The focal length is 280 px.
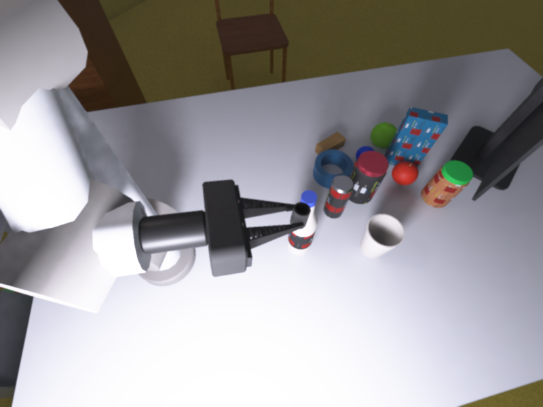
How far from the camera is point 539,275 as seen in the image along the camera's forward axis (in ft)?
2.215

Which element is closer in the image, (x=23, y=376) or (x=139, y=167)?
(x=23, y=376)

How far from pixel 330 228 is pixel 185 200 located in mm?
413

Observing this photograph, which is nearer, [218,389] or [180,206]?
[218,389]

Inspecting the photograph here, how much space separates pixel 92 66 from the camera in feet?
3.804

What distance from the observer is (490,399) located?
1197 mm

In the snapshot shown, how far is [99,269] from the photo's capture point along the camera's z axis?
0.276 m

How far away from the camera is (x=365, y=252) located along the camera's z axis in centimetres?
68.4

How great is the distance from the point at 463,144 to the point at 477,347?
0.600m

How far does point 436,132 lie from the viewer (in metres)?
0.711

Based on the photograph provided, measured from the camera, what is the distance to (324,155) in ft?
2.655

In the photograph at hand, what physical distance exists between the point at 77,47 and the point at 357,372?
691mm

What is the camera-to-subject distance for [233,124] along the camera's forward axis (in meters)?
0.944

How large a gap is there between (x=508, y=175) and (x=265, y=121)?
763 mm

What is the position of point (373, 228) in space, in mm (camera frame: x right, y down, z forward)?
(254, 62, 686)

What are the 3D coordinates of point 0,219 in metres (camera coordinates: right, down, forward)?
(-0.875, 0.051, 0.891)

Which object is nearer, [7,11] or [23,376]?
[7,11]

